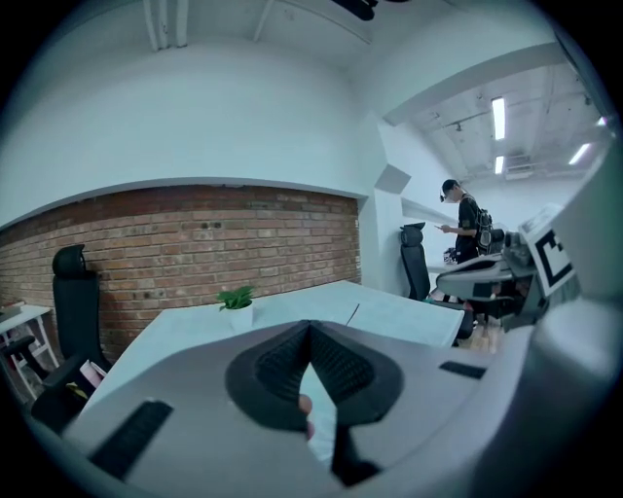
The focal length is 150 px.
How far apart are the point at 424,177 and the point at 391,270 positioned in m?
1.79

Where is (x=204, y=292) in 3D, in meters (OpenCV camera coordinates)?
(-0.589, 0.239, 0.696)

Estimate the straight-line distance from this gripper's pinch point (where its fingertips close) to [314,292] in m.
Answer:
0.83

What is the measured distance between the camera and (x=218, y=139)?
0.59 metres

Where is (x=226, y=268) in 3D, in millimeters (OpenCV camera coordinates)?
(-477, 111, 756)

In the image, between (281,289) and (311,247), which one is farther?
(311,247)

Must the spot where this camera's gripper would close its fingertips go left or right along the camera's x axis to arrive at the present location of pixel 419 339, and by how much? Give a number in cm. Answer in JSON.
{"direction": "right", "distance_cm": 32.7}

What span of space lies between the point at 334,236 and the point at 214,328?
935 millimetres

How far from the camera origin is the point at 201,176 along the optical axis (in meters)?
0.57

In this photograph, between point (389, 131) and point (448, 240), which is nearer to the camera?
point (389, 131)

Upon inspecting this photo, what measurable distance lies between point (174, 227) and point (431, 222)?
320.4 cm

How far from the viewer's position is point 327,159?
91.8 cm

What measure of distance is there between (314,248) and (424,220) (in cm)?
202.9

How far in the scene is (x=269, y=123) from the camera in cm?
71.8

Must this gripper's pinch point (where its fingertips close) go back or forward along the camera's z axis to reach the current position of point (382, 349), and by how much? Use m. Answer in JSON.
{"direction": "back", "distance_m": 0.051}

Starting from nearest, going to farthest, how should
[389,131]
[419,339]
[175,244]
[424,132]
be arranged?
[419,339] → [175,244] → [389,131] → [424,132]

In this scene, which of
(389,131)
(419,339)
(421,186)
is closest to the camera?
(419,339)

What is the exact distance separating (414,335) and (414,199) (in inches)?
66.43

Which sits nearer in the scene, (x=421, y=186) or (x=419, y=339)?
(x=419, y=339)

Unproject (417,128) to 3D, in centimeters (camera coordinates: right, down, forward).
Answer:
(199.0, -227.2, 193.4)

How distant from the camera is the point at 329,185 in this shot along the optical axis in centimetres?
92.3

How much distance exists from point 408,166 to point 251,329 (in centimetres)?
163.0

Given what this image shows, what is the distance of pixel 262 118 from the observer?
2.284ft

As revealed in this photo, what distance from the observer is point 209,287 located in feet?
2.33

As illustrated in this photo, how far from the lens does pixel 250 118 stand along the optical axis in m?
0.66

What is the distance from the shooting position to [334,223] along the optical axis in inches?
43.64

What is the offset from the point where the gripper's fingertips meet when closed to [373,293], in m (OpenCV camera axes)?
(0.355, 0.204, 0.693)
